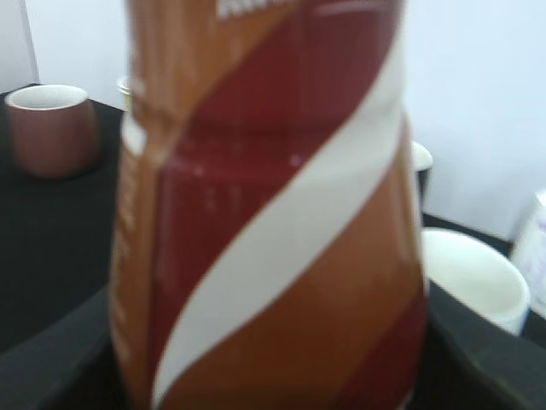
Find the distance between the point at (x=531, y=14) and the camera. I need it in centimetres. 40.5 centimetres
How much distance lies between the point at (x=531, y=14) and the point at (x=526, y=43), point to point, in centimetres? 2.7 centimetres
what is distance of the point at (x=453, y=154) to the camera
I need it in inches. 18.9 inches
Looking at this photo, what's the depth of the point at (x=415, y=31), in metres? 0.455 metres
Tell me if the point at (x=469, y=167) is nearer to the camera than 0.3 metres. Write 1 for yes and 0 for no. 0
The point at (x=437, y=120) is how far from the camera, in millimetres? 477 millimetres
